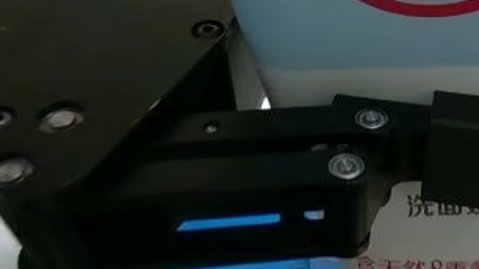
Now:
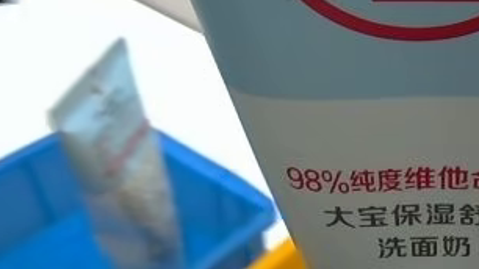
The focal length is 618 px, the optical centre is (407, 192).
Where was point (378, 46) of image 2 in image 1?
moved
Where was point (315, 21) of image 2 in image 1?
moved
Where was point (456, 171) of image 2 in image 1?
moved
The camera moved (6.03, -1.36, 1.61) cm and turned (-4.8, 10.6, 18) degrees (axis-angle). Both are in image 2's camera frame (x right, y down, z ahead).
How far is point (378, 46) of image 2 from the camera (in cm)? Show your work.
Match in image 1: it moved, so can't triangulate
Estimated depth ≈ 7.7 cm
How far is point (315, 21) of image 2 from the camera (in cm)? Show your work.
Match in image 1: it moved, so can't triangulate
Estimated depth ≈ 7.5 cm
